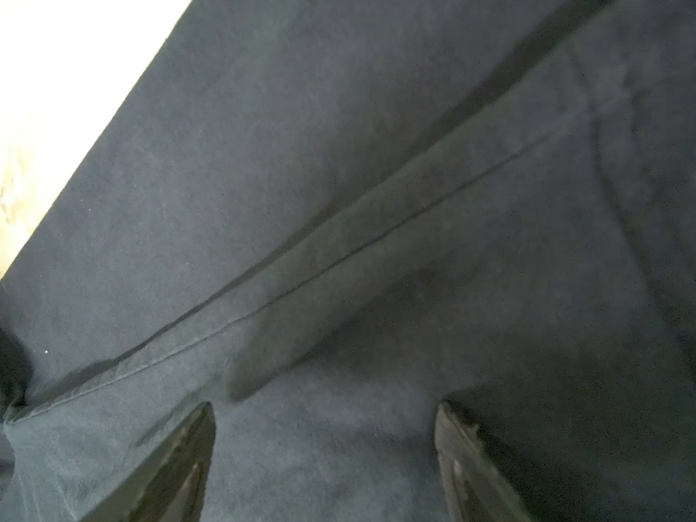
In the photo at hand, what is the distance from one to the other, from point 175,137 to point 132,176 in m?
0.042

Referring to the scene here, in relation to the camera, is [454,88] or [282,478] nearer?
[454,88]

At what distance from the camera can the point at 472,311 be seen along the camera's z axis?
9.1 cm

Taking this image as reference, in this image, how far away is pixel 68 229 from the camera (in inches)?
7.52

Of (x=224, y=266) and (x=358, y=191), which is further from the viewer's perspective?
(x=224, y=266)

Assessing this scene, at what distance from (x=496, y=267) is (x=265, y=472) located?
0.128 meters

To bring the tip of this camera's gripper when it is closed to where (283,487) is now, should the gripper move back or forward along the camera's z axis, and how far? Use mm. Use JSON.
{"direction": "forward", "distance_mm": 34}

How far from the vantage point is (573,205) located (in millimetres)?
78

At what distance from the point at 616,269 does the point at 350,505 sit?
11.6cm

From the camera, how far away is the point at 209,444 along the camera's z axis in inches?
3.53

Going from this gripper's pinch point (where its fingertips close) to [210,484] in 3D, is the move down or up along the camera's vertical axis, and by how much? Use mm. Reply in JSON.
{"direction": "down", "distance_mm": 57}

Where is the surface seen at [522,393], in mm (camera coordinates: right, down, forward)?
(49, 35, 87)

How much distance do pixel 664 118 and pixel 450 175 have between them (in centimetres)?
4.3

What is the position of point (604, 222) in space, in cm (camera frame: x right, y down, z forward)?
(6.2, -0.9, 7.6)

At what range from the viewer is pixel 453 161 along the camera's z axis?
0.285 ft

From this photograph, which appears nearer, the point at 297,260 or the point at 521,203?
the point at 521,203

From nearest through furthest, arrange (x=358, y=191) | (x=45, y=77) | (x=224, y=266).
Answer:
(x=358, y=191) < (x=224, y=266) < (x=45, y=77)

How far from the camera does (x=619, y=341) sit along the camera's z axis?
0.255 ft

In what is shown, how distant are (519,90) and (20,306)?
1.264ft

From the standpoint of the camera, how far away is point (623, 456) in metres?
0.079

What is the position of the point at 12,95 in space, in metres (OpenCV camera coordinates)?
(-0.292, -0.135, 0.232)

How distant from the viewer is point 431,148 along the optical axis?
0.294 ft

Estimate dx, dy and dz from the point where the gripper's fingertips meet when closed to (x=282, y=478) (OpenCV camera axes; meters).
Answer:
(-0.021, 0.040, 0.033)

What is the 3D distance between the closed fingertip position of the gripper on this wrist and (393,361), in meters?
0.030

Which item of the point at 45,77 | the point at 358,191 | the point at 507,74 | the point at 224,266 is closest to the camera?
the point at 507,74

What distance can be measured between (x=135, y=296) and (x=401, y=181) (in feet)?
0.511

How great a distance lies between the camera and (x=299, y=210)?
0.366 feet
